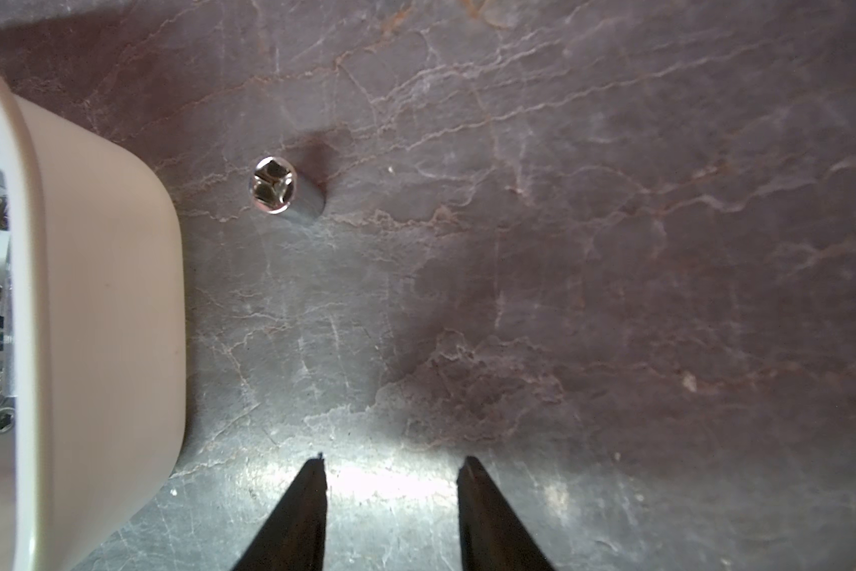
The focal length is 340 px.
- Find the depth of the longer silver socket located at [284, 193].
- approx. 4.4 in
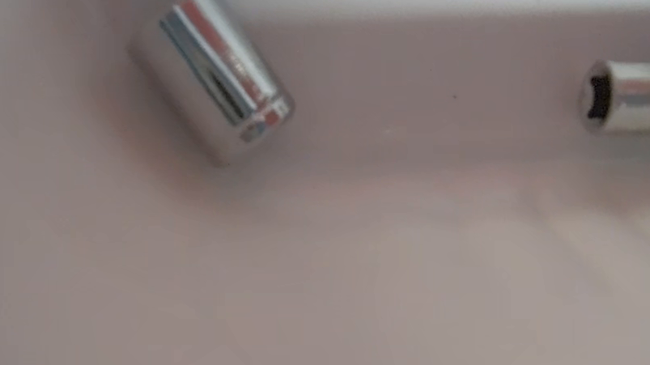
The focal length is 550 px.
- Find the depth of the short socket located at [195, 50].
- approx. 3.0 in
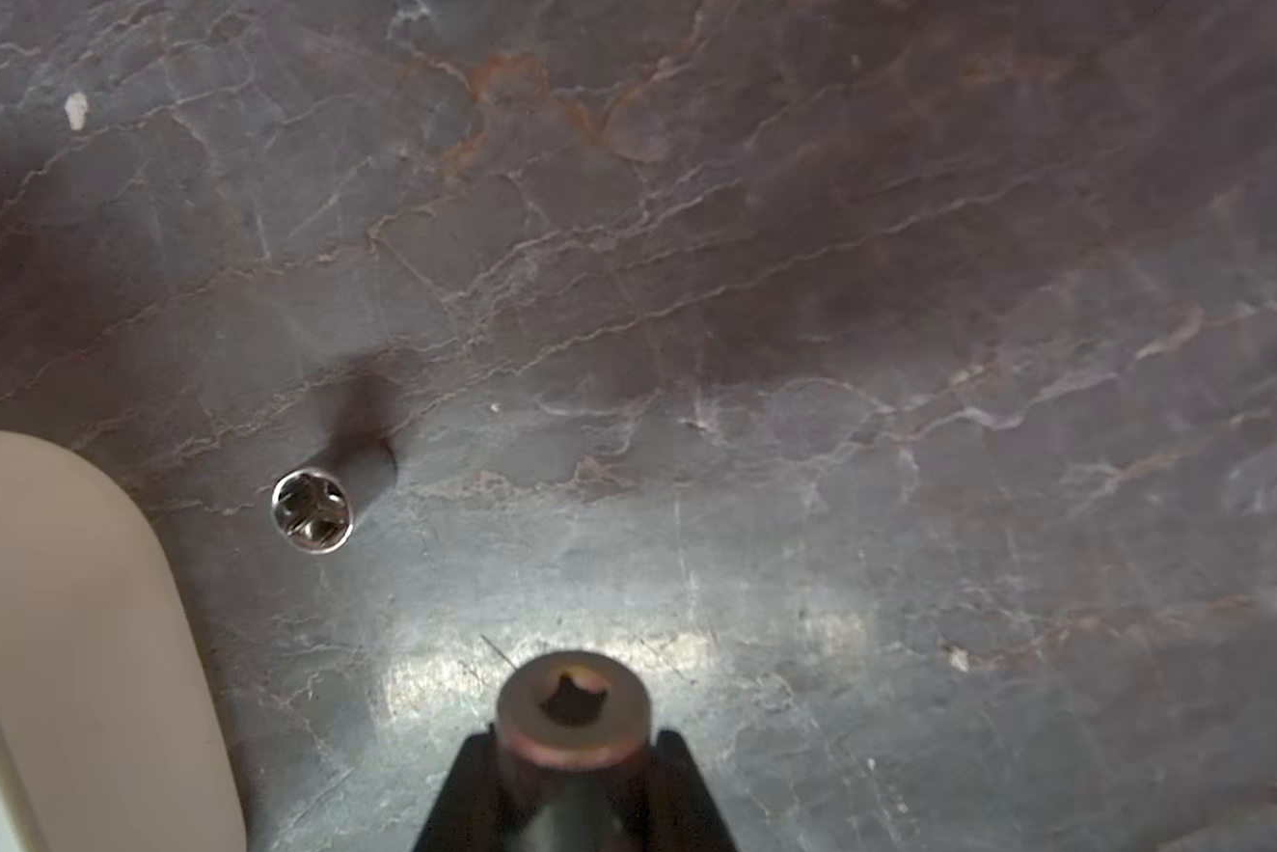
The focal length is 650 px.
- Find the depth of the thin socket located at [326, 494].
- approx. 5.3 in
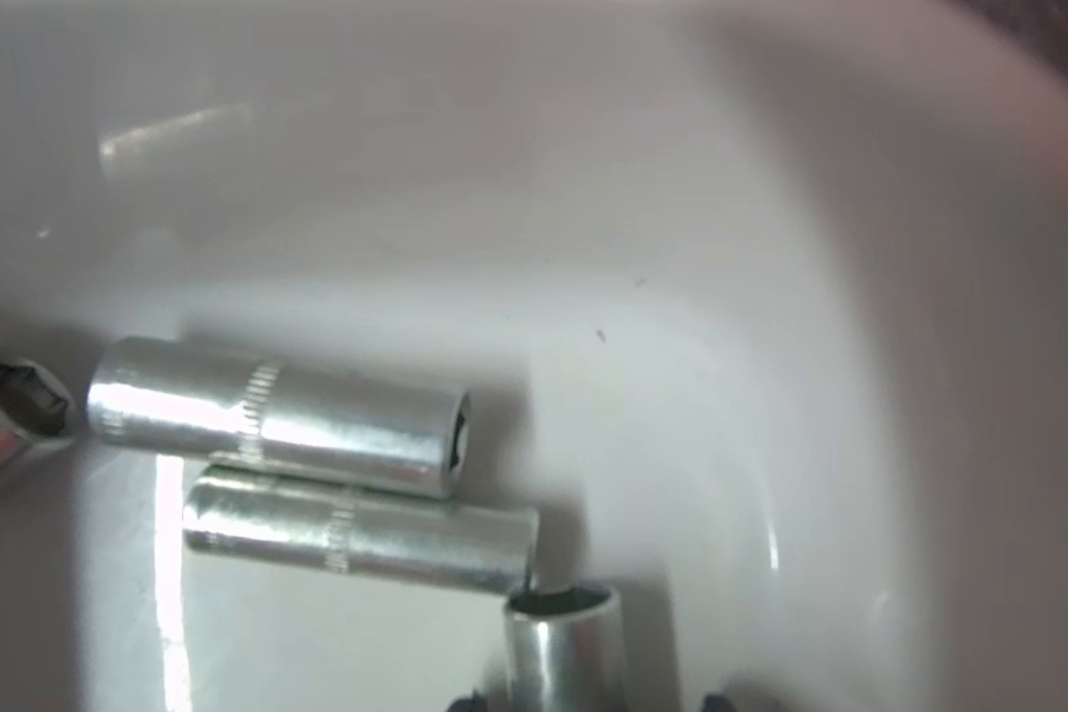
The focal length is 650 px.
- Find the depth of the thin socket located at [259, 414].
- approx. 3.6 in
